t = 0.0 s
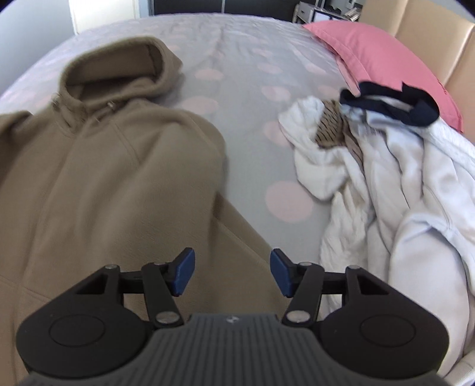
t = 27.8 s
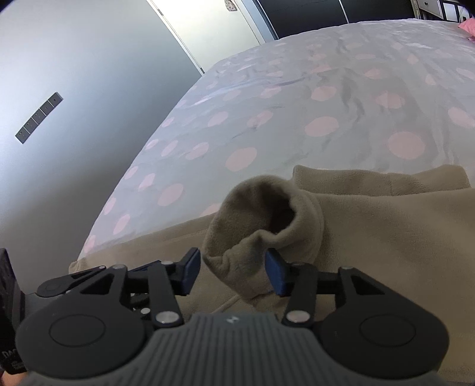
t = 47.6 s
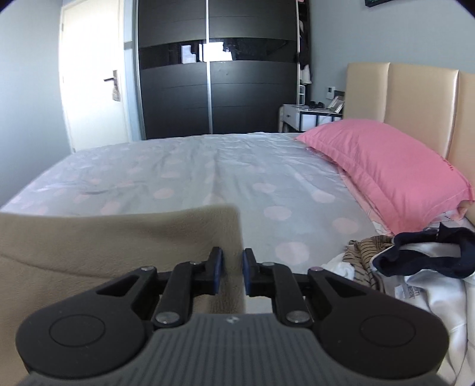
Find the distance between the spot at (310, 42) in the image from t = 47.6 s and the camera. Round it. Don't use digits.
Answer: One hundred seventy-eight centimetres.
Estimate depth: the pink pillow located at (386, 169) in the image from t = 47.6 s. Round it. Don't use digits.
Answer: Fifty-six centimetres.
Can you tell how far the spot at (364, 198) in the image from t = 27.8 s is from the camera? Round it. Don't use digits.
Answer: Nineteen centimetres.
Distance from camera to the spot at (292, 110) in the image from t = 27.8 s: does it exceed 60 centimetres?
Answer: Nope.
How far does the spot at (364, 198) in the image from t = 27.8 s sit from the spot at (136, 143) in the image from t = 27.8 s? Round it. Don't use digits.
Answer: One hundred eighty centimetres.
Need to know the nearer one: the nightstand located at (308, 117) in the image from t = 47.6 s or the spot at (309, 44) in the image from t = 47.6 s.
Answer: The nightstand located at (308, 117) in the image from t = 47.6 s.
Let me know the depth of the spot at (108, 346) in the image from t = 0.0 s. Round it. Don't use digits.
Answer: Four centimetres.
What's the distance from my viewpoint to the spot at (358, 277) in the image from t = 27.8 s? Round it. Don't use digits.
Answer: Eight centimetres.
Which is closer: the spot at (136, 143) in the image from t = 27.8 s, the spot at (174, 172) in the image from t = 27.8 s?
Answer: The spot at (174, 172) in the image from t = 27.8 s.
